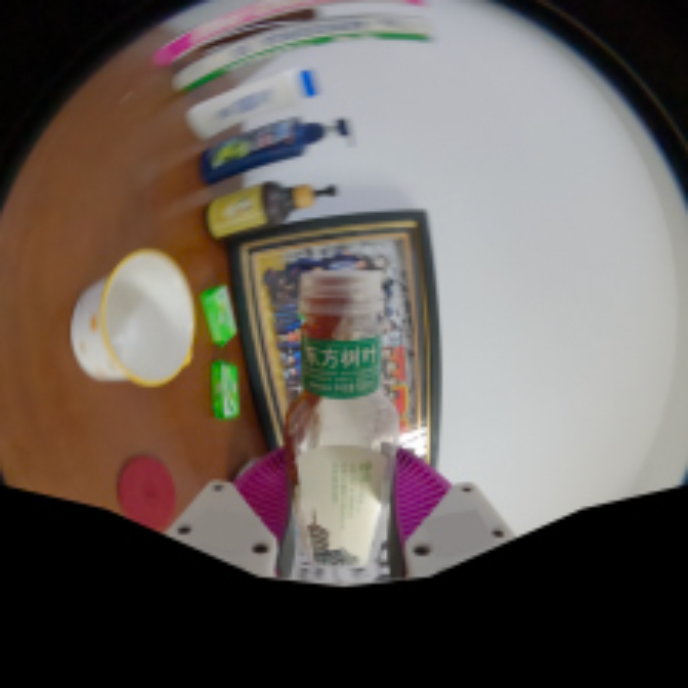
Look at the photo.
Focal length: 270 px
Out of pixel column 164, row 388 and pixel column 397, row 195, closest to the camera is pixel column 164, row 388.
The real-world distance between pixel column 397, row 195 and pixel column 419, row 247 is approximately 12.8 cm.
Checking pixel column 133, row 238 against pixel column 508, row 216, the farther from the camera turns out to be pixel column 508, row 216.
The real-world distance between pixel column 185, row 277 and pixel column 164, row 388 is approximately 14.7 cm.
